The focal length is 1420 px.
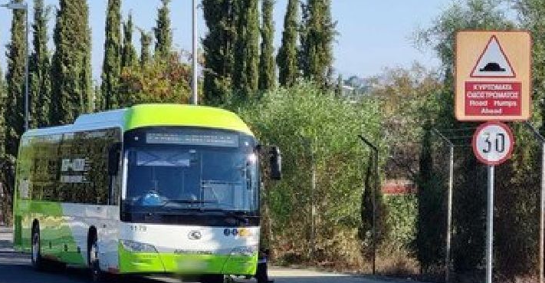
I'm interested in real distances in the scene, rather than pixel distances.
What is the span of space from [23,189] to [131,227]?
11687mm

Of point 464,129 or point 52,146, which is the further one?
point 52,146

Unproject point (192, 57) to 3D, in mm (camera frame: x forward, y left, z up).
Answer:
(34886, 1960, 2073)

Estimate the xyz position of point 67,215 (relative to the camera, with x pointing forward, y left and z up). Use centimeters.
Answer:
(2995, 434, -156)

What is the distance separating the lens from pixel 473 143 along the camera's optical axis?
68.7 feet

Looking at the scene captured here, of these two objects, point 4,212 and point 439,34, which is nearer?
point 439,34

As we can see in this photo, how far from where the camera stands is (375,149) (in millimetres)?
29119

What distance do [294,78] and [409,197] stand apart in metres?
12.4

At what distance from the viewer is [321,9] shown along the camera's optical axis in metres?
44.8

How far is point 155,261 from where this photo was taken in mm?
25006

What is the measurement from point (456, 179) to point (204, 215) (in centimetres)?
479

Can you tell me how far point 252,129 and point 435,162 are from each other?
710 cm

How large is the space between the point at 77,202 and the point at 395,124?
977 inches

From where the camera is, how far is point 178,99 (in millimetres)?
51143

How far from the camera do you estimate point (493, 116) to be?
2153 centimetres

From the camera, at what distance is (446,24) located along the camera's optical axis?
41861 mm

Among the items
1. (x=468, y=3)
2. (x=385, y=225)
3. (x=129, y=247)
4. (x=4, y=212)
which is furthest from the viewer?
(x=4, y=212)

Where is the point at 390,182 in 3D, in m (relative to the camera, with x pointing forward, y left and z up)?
(40.12, -3.33, -1.15)

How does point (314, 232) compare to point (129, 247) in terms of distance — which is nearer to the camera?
point (129, 247)

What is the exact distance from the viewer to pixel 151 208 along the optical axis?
25164mm

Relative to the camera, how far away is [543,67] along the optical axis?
31649 millimetres

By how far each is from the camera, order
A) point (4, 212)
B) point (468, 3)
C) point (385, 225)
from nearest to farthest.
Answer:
point (385, 225) < point (468, 3) < point (4, 212)

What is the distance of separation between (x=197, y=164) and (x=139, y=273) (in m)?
2.28
